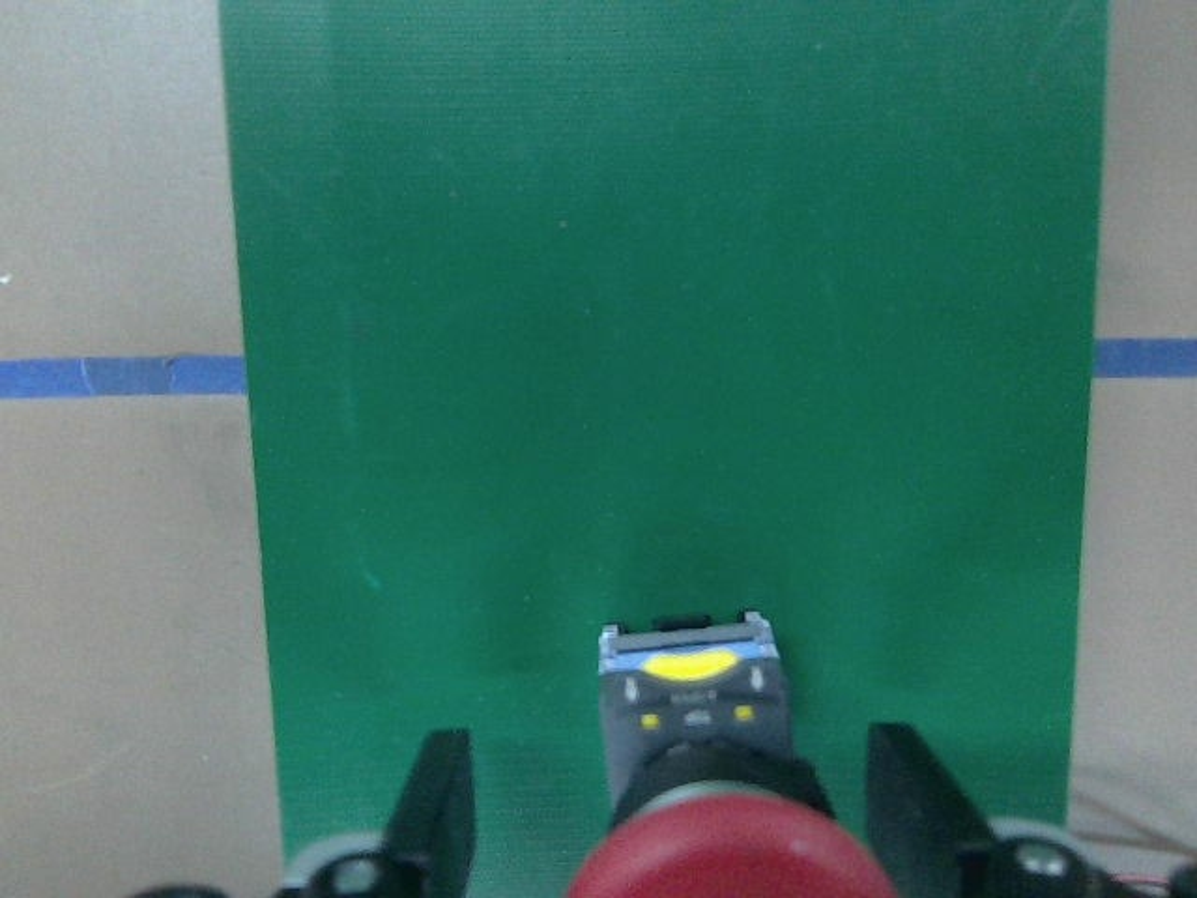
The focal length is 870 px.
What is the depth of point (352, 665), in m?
0.161
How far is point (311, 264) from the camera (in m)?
0.150
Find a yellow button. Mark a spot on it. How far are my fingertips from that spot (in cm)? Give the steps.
Where the fingertips would meet: pixel (666, 762), depth ≈ 16.0 cm
Yellow button: pixel (696, 665), depth ≈ 15.0 cm
Ahead = object depth − fingertip depth = 15.0 − 16.0 = -1.0 cm
Right of the fingertips ≈ 0.4 cm
Down from the fingertips ≈ -2.0 cm
Distance = √(ahead² + right² + down²) = √((-1.0)² + 0.4² + (-2.0)²) = 2.3 cm
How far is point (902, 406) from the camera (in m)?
0.153
